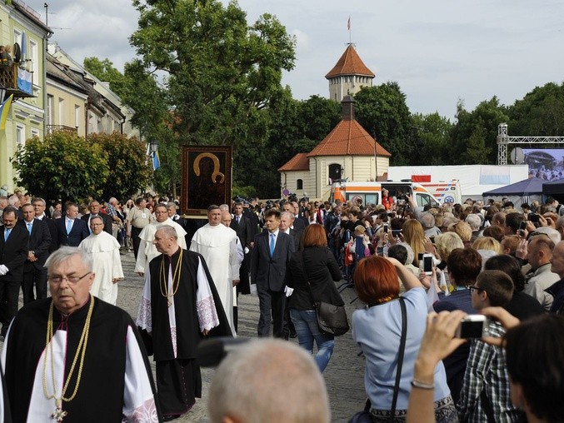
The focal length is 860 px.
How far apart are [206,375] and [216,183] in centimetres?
701

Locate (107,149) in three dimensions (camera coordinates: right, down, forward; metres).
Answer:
(-6.91, -2.45, 33.89)

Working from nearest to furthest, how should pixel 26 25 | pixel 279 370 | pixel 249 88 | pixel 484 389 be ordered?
pixel 279 370
pixel 484 389
pixel 26 25
pixel 249 88

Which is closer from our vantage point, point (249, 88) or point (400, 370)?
point (400, 370)

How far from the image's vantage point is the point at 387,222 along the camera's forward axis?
15852 millimetres

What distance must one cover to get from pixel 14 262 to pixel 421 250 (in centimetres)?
667

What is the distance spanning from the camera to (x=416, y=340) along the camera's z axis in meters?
4.74

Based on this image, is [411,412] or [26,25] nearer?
[411,412]

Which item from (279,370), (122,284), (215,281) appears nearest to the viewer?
(279,370)

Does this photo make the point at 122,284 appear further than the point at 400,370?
Yes

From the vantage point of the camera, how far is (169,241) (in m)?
8.81

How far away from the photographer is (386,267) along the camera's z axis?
16.3ft

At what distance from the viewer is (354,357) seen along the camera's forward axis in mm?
11160

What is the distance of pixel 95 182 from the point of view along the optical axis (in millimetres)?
24892

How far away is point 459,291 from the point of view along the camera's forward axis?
19.0 feet

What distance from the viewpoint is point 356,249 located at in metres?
16.8

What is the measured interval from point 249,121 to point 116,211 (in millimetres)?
22106

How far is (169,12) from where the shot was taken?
5005 centimetres

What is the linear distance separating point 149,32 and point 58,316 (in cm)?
4558

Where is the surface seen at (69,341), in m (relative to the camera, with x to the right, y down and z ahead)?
(-1.21, 0.74, 4.89)

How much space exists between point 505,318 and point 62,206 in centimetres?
2266

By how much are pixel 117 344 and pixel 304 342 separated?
14.2 ft

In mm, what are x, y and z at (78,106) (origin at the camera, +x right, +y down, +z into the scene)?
(-10670, -5532, 45035)
